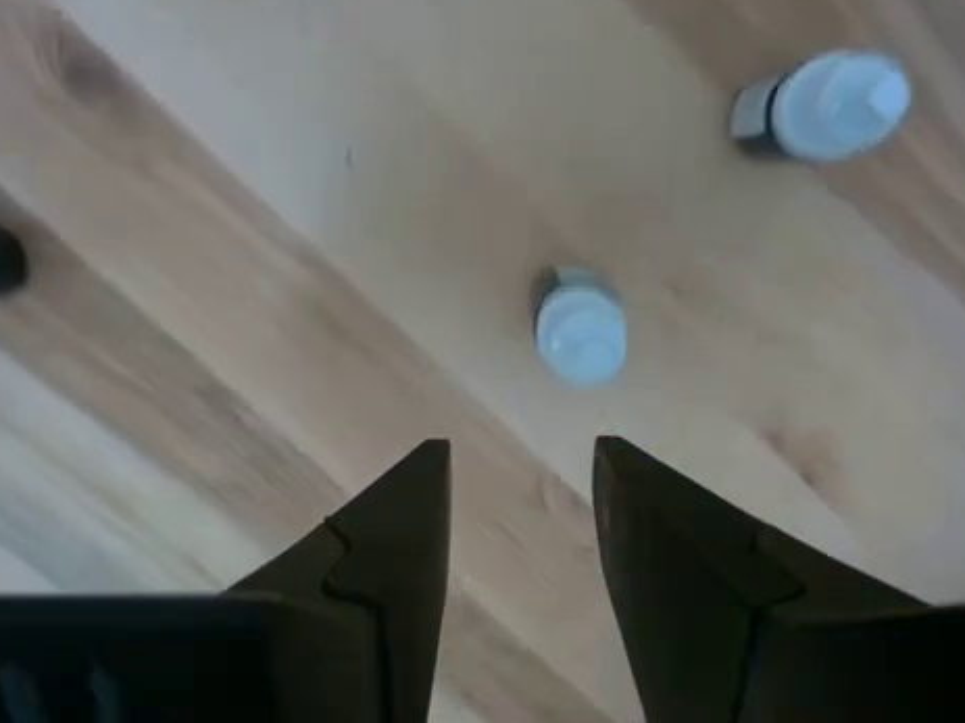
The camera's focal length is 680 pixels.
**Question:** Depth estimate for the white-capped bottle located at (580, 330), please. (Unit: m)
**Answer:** roughly 0.124 meters

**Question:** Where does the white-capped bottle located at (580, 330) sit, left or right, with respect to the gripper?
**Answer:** right

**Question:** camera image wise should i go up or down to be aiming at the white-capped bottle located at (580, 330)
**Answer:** up

